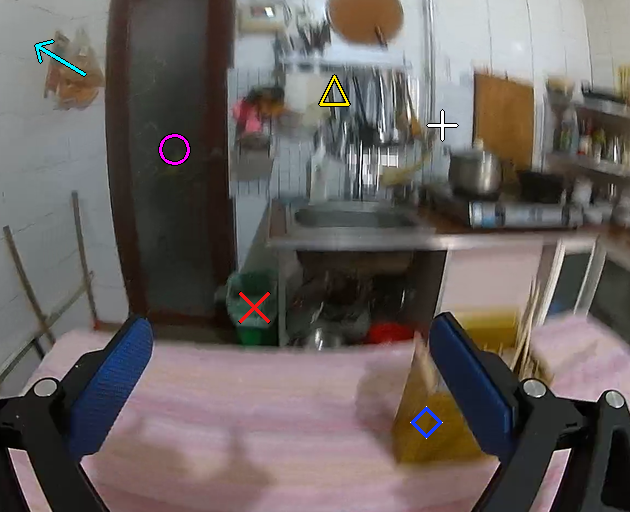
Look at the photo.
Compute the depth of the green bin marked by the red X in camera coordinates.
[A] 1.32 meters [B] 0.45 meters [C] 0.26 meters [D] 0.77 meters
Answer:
A
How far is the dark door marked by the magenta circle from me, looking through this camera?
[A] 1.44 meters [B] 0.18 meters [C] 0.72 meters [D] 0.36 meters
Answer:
A
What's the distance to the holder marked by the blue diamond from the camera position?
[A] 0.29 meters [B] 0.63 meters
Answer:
A
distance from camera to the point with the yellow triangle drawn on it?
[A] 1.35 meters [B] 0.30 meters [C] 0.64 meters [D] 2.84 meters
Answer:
A
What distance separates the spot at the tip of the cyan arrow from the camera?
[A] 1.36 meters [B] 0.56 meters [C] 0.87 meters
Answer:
C
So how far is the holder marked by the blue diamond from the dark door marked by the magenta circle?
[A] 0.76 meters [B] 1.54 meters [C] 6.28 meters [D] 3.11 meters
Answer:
B
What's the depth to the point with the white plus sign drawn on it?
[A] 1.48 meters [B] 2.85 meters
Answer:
A
